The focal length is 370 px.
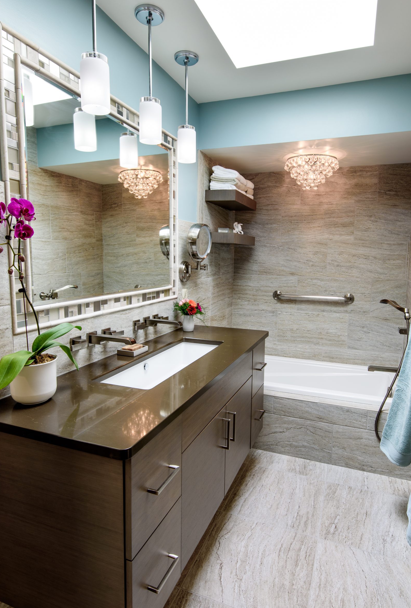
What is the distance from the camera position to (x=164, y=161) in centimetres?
223

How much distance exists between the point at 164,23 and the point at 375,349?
279 cm

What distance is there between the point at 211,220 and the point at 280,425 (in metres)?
1.66

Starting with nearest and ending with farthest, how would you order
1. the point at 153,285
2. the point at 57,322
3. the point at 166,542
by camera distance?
the point at 166,542 < the point at 57,322 < the point at 153,285

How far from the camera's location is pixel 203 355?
1.97 m

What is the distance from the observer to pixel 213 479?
61.7 inches

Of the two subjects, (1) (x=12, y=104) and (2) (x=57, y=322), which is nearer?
(1) (x=12, y=104)

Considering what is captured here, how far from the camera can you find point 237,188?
2856 millimetres

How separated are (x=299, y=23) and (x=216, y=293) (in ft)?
6.26

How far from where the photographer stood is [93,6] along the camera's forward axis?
131 centimetres

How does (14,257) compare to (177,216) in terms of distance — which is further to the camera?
(177,216)

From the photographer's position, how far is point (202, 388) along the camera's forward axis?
1.33 m

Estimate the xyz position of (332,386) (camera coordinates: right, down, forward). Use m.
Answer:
(1.09, 0.70, 3.14)

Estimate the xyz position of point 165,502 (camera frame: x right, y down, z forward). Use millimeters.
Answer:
(-123, 615, 1146)

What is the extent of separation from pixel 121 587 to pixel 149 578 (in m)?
0.12

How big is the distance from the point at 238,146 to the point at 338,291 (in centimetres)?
153

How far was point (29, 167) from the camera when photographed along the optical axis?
4.28 feet

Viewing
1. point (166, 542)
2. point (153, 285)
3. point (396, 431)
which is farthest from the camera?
point (153, 285)

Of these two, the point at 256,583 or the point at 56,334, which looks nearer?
the point at 56,334

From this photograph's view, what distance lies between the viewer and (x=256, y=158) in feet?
9.65

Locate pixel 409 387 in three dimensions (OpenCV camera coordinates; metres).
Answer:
(0.94, 0.39, 1.69)

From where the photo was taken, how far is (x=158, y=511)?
1.10 meters

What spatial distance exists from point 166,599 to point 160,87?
2.43 metres
